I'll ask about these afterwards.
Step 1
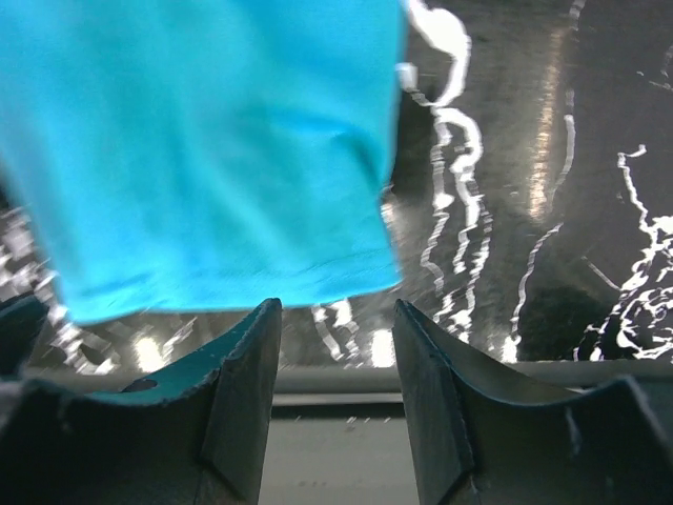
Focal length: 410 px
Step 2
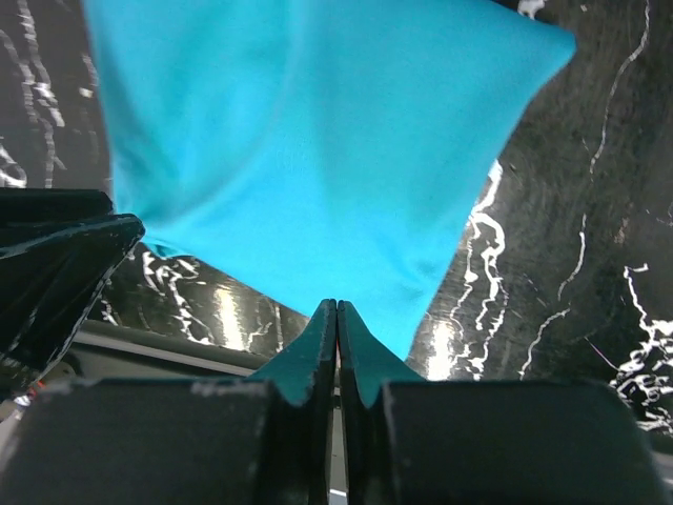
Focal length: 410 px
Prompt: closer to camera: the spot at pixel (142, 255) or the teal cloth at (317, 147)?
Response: The teal cloth at (317, 147).

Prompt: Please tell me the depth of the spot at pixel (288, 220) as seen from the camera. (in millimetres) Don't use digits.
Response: Two hundred twenty-five millimetres.

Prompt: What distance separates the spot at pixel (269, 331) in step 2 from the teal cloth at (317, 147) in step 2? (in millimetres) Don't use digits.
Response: One hundred sixty-two millimetres.

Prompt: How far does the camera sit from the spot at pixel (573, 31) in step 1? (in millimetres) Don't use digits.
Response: One hundred fifty-nine millimetres.

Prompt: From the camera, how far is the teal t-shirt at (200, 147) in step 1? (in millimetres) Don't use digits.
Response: One hundred sixty-eight millimetres.

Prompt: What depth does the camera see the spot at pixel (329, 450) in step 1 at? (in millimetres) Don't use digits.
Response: Two hundred seventy-six millimetres.

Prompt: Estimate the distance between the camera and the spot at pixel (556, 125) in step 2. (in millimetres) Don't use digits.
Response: One hundred ninety-one millimetres.

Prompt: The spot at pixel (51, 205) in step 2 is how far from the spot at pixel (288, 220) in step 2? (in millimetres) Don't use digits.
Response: One hundred twelve millimetres.

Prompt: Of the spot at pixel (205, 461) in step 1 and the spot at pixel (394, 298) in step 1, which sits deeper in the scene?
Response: The spot at pixel (394, 298) in step 1.

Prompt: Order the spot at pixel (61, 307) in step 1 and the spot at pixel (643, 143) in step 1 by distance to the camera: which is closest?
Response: The spot at pixel (643, 143) in step 1.

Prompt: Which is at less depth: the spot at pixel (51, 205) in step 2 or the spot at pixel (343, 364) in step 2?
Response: The spot at pixel (343, 364) in step 2.

